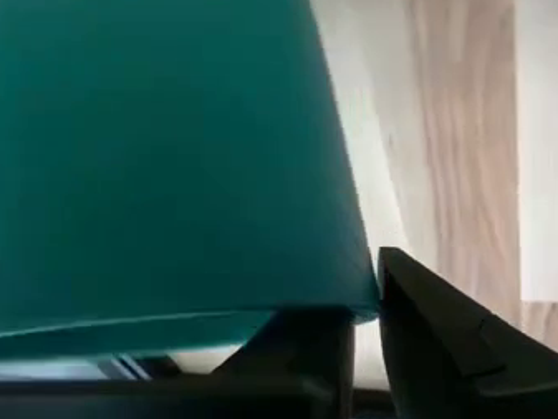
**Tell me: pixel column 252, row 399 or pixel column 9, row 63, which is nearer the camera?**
pixel column 252, row 399

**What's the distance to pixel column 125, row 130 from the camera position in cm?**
7.6 cm

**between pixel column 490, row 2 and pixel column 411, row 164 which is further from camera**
pixel column 411, row 164

